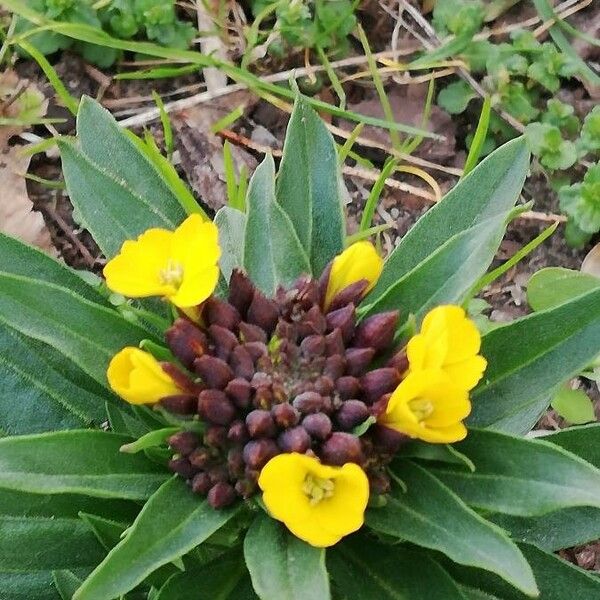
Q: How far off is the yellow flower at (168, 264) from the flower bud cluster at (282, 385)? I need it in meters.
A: About 0.028 m
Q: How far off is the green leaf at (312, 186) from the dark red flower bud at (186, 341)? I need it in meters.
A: About 0.057 m
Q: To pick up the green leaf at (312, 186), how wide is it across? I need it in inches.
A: About 0.5 in
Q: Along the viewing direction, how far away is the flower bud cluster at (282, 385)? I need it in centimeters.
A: About 25.8 cm
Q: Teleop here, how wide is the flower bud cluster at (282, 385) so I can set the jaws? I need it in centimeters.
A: About 4.3 cm
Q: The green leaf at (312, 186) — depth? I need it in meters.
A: About 0.302 m
